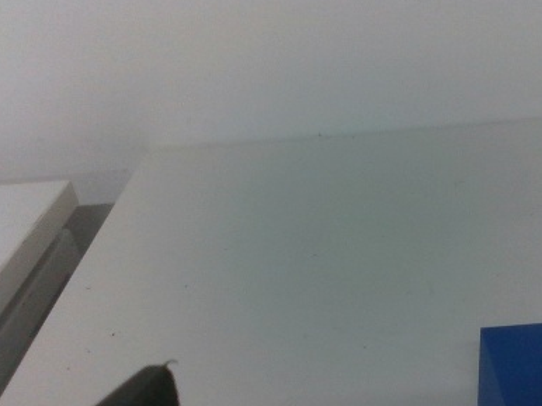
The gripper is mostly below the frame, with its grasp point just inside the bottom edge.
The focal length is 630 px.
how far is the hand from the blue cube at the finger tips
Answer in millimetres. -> About 175 mm straight-line.
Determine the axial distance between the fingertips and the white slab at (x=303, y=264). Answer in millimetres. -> It's 308 mm.
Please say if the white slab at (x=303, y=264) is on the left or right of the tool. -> From what I can see, left.
